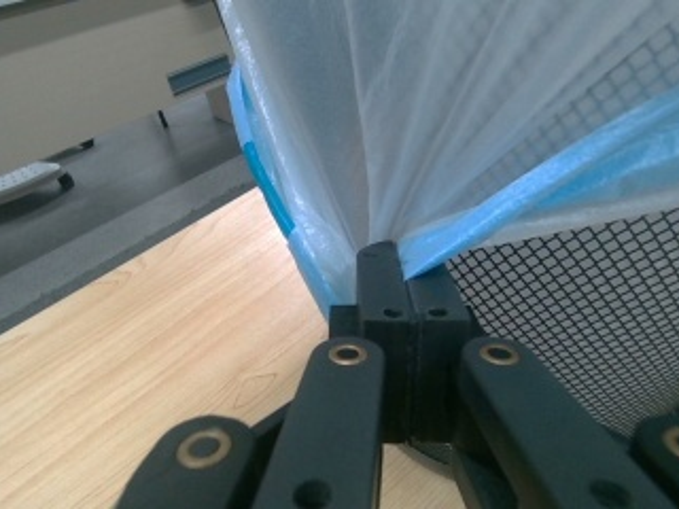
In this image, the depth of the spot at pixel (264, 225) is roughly 40.4 cm.
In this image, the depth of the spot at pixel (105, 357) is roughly 31.3 cm.
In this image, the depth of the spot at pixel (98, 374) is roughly 30.2 cm.
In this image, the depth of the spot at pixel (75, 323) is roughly 34.1 cm.
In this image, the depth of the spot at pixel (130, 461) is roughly 25.4 cm.
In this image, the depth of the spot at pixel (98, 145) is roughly 202.2 cm.
